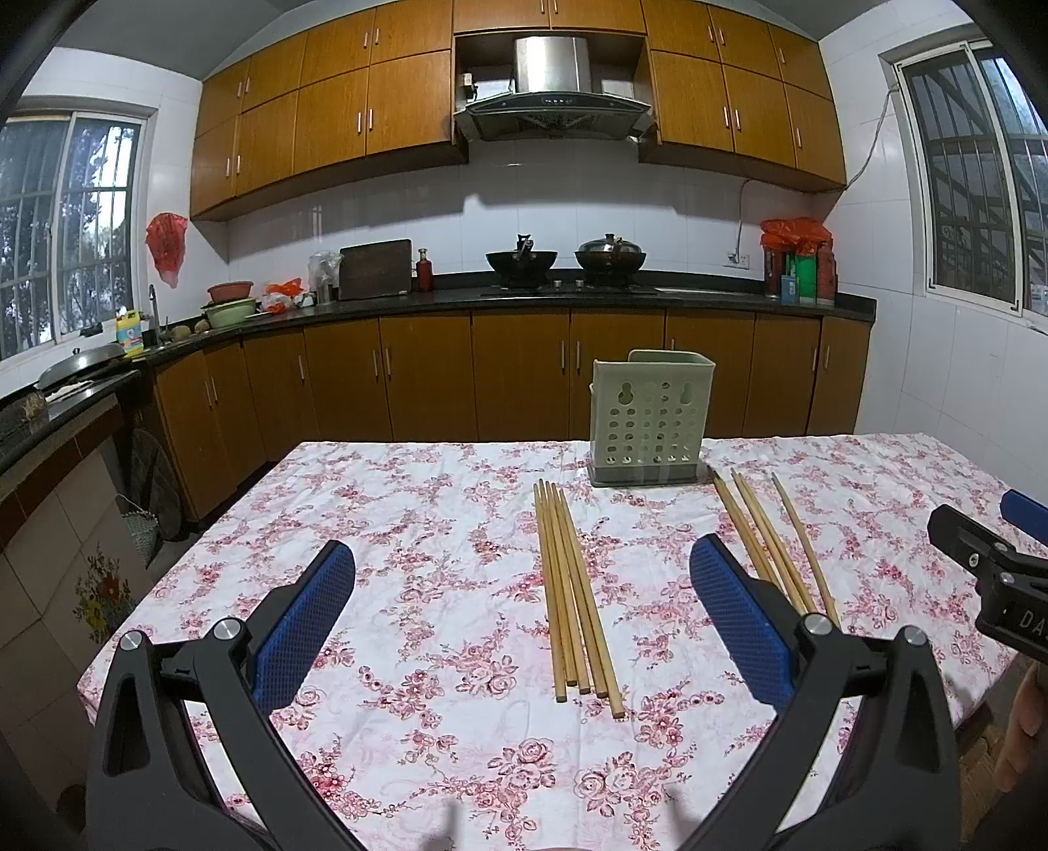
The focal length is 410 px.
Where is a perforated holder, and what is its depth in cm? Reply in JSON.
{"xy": [649, 403], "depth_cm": 41.6}
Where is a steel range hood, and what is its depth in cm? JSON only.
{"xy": [555, 101], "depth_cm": 129.3}
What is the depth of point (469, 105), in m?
1.313
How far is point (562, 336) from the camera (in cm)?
153.8
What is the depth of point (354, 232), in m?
1.924
